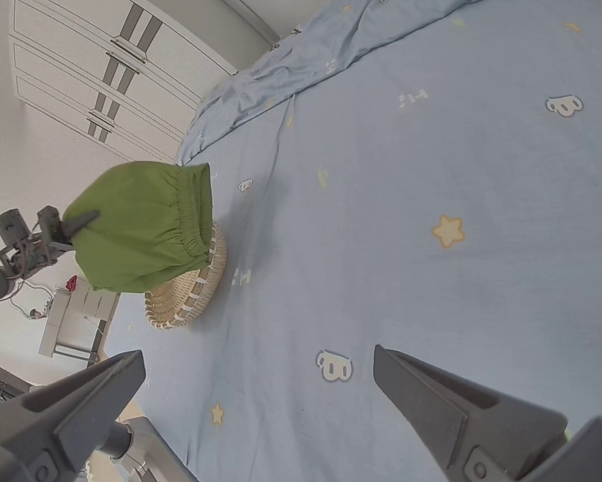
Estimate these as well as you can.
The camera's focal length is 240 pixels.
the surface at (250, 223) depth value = 0.496 meters.
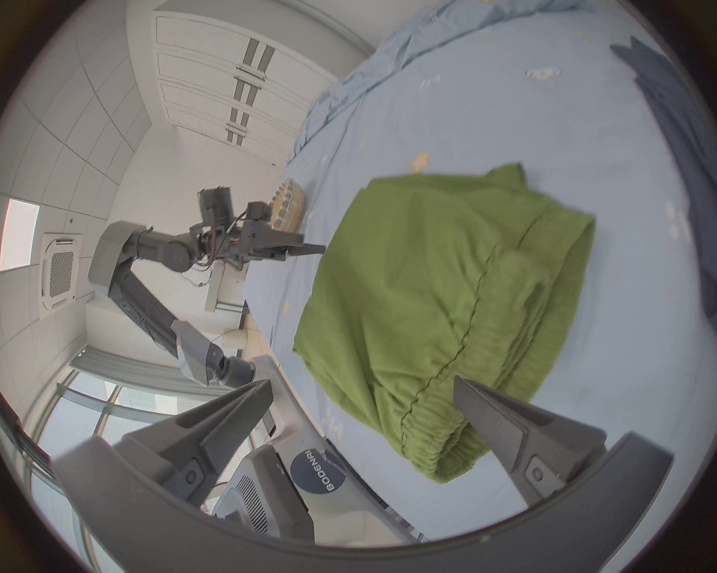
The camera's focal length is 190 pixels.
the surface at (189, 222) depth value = 2.122 meters.
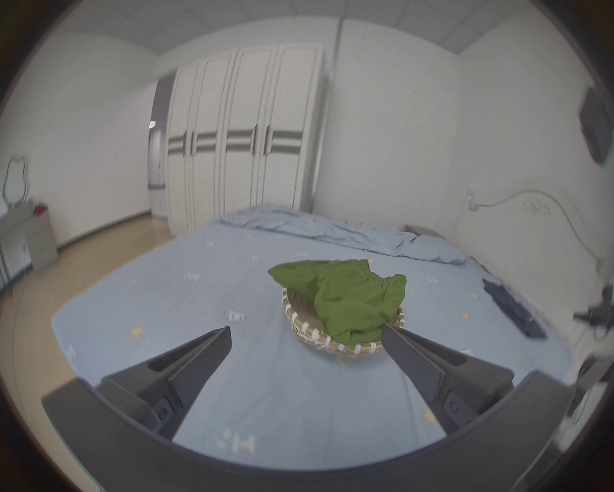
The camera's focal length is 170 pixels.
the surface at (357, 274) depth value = 0.422 meters.
